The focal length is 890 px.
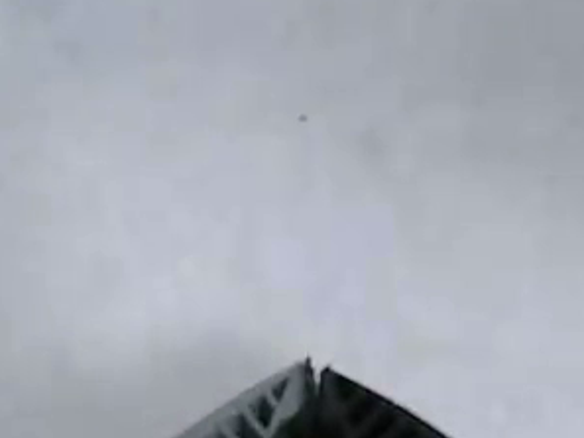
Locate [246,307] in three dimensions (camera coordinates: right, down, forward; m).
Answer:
(-0.007, 0.014, 0.140)

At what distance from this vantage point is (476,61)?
137 millimetres

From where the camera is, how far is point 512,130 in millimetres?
135

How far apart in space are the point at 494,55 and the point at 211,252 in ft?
0.176

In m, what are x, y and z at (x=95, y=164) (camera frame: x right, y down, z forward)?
(-0.032, -0.009, 0.146)

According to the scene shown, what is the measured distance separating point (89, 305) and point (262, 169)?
35mm

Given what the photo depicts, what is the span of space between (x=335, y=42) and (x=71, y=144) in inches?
1.80

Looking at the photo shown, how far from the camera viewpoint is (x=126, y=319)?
0.143 metres

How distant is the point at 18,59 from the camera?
150 millimetres

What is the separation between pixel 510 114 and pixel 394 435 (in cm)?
5.3

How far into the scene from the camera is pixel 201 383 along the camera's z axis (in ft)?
0.459

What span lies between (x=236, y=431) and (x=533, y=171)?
2.32 inches

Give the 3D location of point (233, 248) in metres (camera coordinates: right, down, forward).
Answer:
(-0.009, 0.005, 0.141)

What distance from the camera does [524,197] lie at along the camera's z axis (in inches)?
5.28

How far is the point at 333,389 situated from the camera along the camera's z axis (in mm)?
125

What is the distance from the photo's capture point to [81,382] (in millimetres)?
143

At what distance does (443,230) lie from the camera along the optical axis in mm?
136

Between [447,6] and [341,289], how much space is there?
0.155ft
